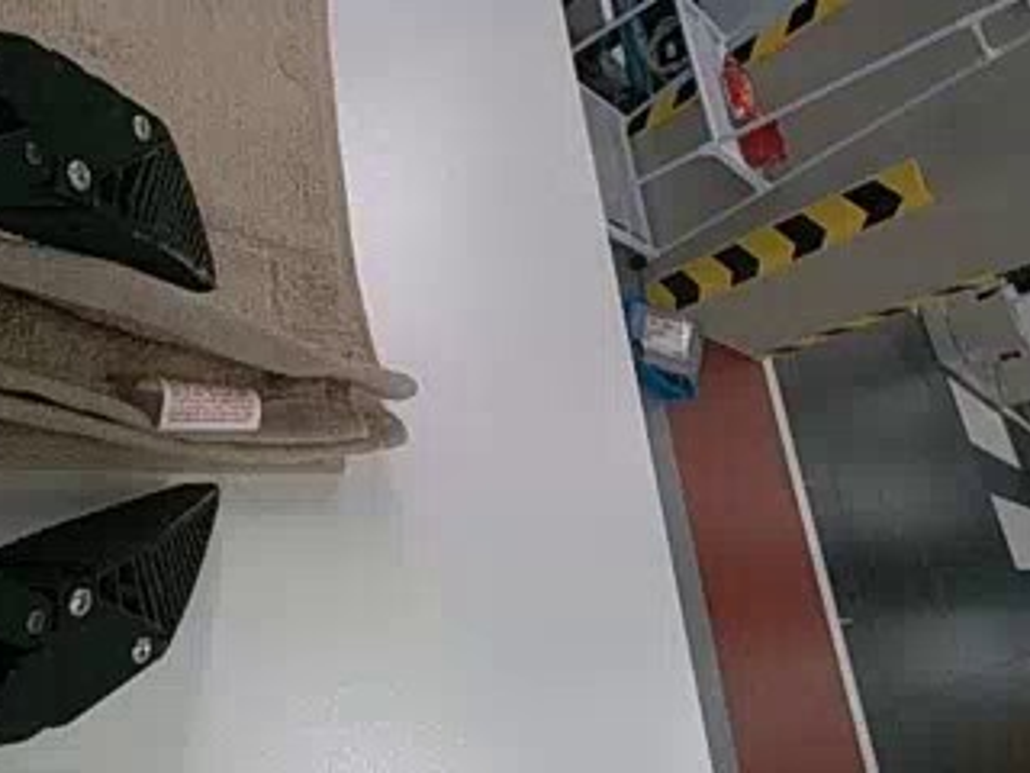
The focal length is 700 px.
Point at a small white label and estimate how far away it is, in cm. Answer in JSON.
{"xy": [201, 410], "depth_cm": 20.5}
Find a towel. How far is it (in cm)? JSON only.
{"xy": [30, 330], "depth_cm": 18.8}
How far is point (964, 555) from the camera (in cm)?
422.7
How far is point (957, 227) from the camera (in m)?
1.893
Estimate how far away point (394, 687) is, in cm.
23.3
